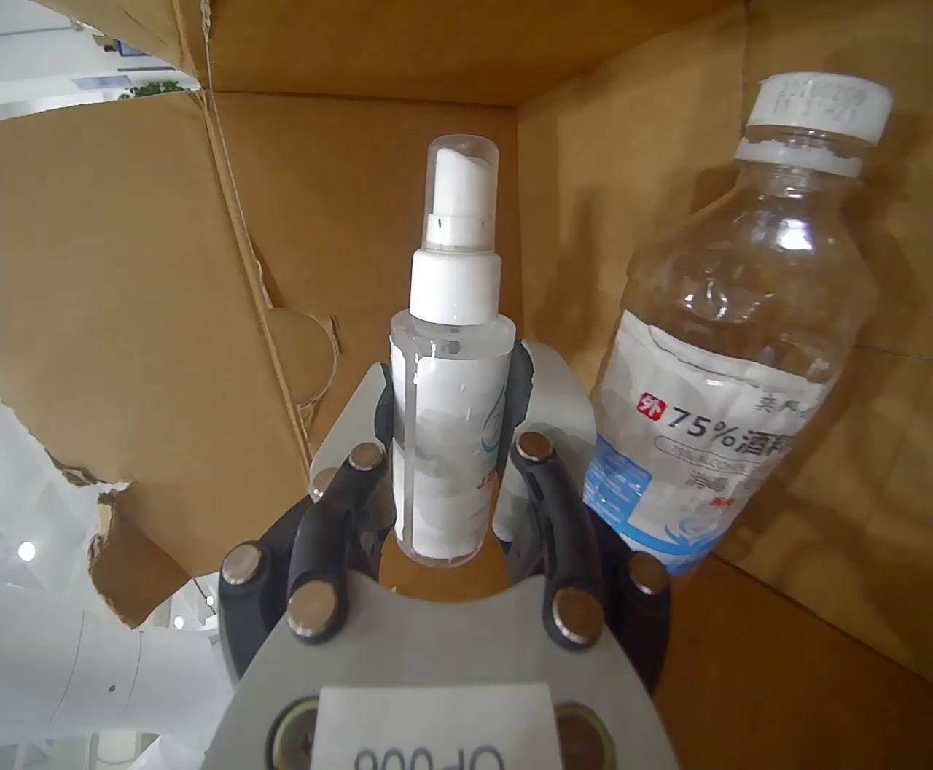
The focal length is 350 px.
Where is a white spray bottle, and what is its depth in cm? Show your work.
Pixel: (452, 340)
Edges: (391, 345), (510, 356)
Apparent size = sqrt((510 - 391)^2 + (356 - 345)^2) = 120 px
Actual size ≈ 3.6 cm
Depth = focal length * actual size / apparent size = 350 * 3.6 / 120 = 10.5 cm
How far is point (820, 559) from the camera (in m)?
0.113
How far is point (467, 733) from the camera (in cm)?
4.2
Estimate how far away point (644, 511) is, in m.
0.112
